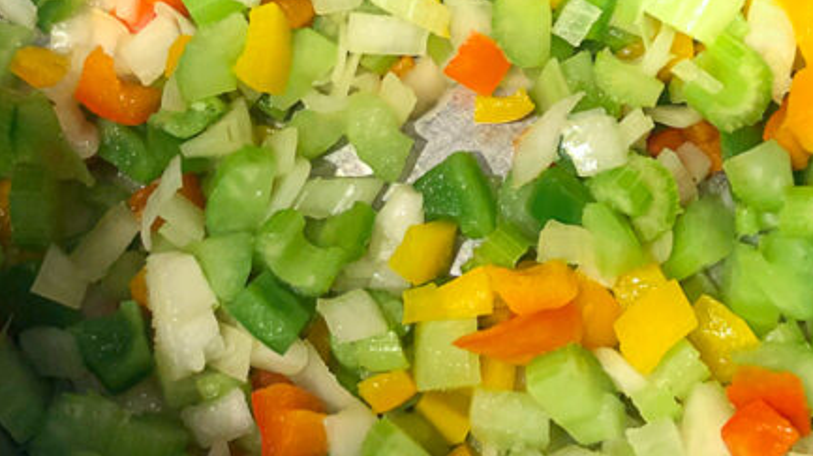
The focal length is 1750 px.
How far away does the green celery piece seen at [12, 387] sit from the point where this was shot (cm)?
Its depth is about 40.4 cm.

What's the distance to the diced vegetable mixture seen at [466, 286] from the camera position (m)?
Roughly 0.406 m from the viewpoint.

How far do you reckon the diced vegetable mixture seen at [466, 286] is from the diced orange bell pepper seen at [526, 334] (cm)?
Around 1.8 cm, point to point.

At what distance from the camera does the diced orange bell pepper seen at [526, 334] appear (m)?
It's roughly 0.401 m from the lens.

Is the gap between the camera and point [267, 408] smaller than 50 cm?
yes

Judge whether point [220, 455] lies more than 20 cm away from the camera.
yes

